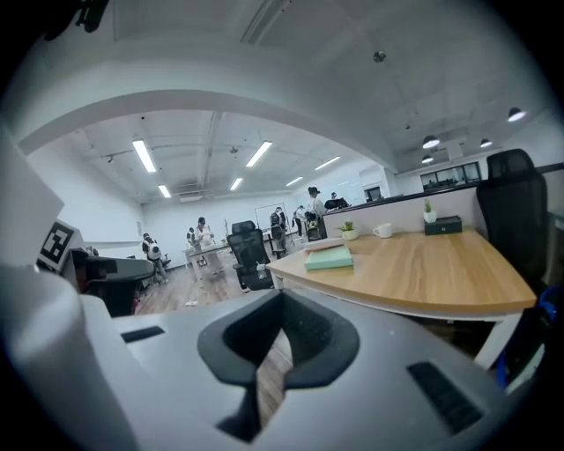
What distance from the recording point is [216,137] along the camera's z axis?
9.640 ft

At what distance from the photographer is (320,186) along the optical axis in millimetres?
5610

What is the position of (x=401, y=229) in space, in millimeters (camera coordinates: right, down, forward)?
(910, 62, 809)

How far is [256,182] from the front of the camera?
5.991 metres

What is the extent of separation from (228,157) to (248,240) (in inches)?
140.93

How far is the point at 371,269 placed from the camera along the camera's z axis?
1.616 feet

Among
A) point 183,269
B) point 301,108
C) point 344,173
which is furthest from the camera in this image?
point 344,173

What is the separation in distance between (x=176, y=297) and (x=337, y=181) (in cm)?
650.4

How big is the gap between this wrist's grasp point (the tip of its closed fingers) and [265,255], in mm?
1823

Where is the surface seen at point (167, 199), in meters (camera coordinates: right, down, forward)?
(-4.816, -0.923, 4.578)

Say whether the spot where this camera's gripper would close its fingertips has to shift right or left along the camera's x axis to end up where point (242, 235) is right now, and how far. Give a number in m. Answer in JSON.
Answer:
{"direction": "left", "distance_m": 0.540}

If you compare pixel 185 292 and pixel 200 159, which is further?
pixel 200 159

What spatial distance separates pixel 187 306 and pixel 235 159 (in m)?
4.507

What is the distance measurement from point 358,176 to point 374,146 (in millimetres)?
2108

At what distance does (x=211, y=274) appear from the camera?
325.7 centimetres

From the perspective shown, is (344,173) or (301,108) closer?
(301,108)

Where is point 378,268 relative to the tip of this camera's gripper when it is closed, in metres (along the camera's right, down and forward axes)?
(0.421, 0.148, 0.372)

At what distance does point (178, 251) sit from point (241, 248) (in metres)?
4.654

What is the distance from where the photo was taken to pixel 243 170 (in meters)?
5.251

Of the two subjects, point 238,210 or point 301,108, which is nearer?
point 301,108

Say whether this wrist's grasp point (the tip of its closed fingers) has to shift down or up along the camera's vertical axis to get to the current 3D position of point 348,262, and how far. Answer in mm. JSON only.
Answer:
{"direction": "down", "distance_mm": 143}

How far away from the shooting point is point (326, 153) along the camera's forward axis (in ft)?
16.576

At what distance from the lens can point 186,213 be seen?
16.109 feet

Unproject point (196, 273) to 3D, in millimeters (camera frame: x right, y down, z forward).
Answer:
(-2184, 1348, 2959)

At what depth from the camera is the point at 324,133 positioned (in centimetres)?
171.8

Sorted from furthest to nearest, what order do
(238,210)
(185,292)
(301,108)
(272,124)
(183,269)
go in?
1. (238,210)
2. (183,269)
3. (272,124)
4. (185,292)
5. (301,108)

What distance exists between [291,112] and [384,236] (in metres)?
1.494
